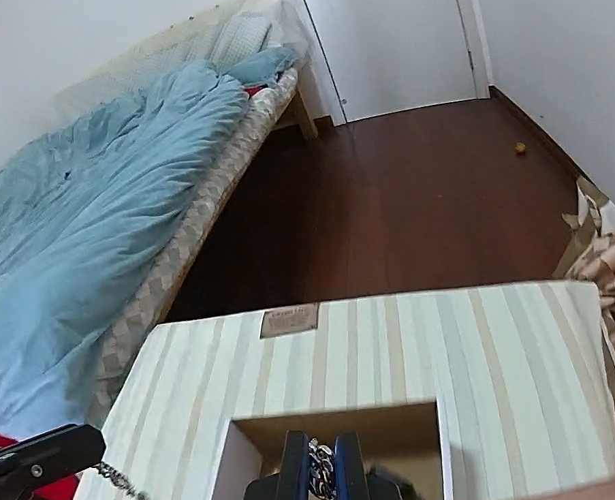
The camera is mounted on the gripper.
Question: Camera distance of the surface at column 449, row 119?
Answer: approximately 208.8 centimeters

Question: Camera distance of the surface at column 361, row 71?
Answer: approximately 225.1 centimeters

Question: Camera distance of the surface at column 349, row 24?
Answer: approximately 208.4 centimeters

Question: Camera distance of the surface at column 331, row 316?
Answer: approximately 49.6 centimeters

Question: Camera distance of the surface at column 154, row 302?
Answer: approximately 72.9 centimeters

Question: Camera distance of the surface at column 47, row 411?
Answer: approximately 45.5 centimeters

